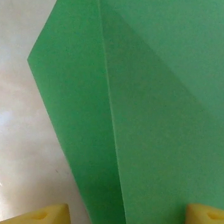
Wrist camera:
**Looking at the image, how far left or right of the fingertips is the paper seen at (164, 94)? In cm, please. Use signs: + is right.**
1.7

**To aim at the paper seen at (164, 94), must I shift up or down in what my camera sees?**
up

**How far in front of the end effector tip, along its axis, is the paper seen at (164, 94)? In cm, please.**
3.9

